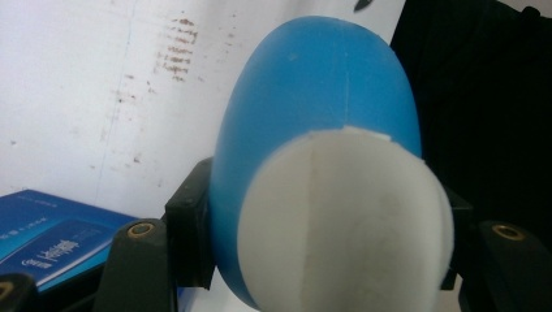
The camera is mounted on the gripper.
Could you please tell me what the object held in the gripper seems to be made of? Smooth plastic, it seems.
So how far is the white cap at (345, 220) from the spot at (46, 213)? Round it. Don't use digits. Fifteen inches.
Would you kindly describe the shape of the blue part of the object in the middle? It is rounded and elongated, rather like an egg.
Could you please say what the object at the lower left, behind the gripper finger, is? It looks like a blue box or packet with pale printed writing on it.
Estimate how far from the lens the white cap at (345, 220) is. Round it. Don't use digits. Two inches.
